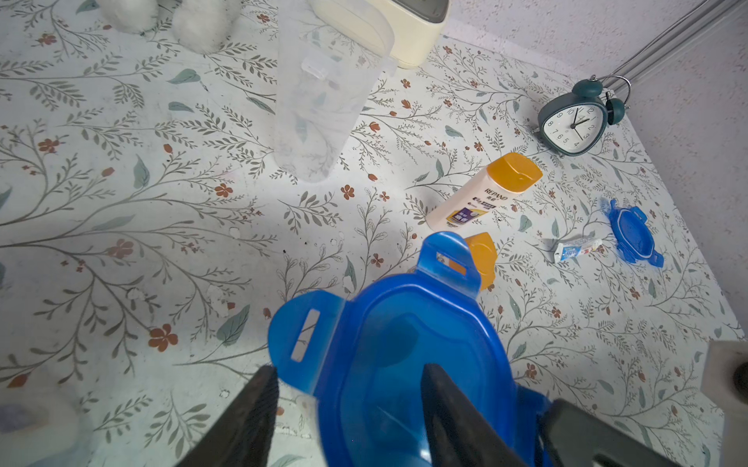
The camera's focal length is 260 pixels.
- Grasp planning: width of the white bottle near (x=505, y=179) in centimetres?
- 3.5 centimeters
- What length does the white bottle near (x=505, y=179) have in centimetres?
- 11.6 centimeters
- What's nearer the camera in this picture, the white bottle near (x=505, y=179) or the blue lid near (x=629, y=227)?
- the white bottle
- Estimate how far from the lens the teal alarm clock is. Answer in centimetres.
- 40.6 centimeters
